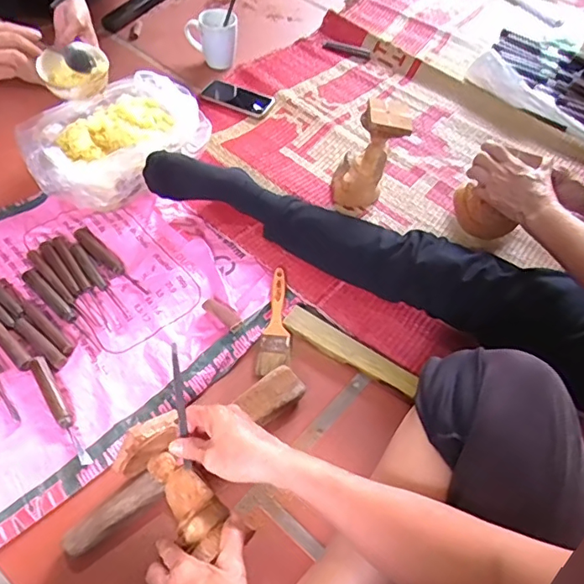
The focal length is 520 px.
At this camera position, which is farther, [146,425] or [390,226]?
[390,226]

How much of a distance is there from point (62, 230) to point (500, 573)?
2.546 feet

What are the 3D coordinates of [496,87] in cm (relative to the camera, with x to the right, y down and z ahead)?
(46.3, -46.3, 119.1)

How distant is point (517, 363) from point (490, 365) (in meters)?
0.03

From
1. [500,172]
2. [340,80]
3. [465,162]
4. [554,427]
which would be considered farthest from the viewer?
[340,80]

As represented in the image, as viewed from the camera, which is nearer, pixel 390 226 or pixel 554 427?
pixel 554 427

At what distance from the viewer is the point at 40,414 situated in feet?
2.23

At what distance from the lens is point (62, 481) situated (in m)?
0.63

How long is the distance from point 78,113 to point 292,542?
0.78 metres

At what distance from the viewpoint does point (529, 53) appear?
133.0 centimetres

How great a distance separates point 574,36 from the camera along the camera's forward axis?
137.2 cm

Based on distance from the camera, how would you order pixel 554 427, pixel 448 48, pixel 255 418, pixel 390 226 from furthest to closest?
pixel 448 48 > pixel 390 226 > pixel 255 418 > pixel 554 427

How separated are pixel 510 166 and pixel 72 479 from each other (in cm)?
72.6

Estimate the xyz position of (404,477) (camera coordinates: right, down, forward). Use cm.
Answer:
(11.0, 18.0, 51.2)

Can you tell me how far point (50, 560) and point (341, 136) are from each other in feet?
2.87

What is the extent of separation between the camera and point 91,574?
0.58 meters

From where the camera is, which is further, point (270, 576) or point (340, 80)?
point (340, 80)

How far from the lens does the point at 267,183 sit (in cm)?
96.0

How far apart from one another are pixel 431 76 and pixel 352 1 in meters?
0.33

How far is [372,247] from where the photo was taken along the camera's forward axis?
2.583ft

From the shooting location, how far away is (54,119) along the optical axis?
35.69 inches

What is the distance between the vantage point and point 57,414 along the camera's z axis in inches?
26.63

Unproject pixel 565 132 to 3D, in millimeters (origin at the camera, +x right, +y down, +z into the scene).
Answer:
(581, -338, 1116)
